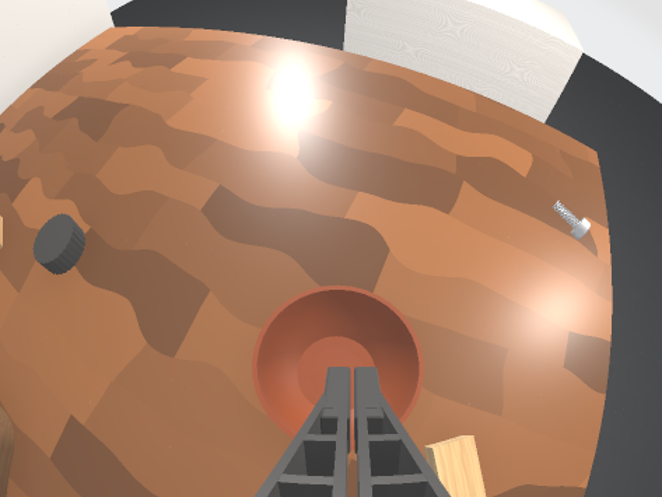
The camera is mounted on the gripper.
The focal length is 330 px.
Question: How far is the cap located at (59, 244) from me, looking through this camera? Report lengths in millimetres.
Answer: Approximately 237 mm.

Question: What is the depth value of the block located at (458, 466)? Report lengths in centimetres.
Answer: Close to 16.8 cm.

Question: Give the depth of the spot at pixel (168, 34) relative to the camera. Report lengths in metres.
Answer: About 0.496 m from the camera.

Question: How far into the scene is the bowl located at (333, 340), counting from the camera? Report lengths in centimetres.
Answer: The bowl located at (333, 340) sits about 22.7 cm away.

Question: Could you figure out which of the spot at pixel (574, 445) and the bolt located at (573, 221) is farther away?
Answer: The bolt located at (573, 221), I'd say.

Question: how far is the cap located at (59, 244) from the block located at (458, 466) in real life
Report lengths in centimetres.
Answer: Approximately 36.7 cm.

